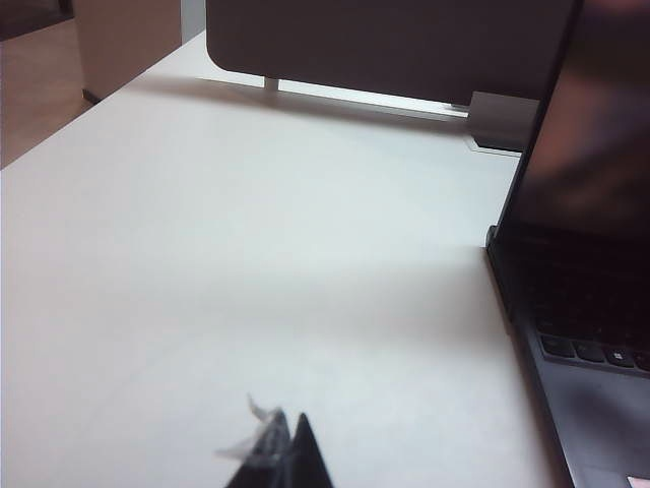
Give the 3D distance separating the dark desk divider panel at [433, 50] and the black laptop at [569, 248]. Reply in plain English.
Roughly 43.0cm.

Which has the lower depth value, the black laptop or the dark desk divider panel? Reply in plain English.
Going with the black laptop.

